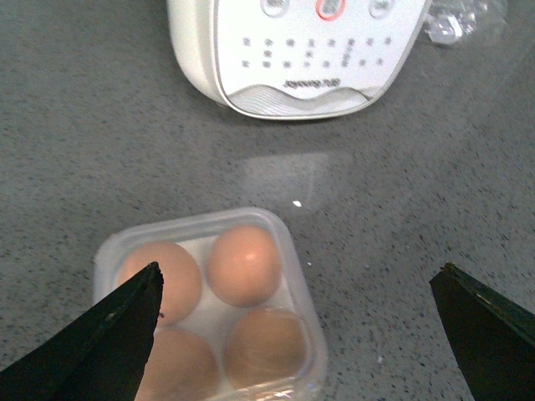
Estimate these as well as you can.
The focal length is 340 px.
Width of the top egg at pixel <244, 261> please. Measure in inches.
Best guess: 1.5 in.
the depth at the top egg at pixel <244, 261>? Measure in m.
0.167 m, roughly.
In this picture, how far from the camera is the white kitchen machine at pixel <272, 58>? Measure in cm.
Somewhere near 23.5 cm.
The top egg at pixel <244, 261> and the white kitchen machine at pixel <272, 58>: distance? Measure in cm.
Looks like 14.9 cm.
